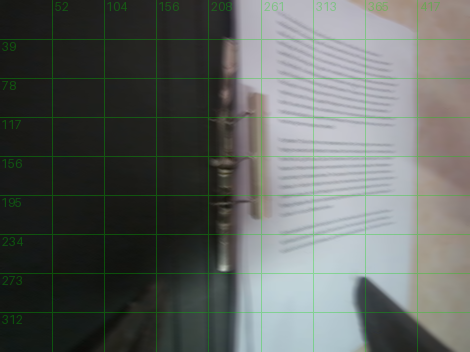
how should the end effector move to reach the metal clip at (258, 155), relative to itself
0.001 m right, 0.043 m up and 0.054 m forward to get there.

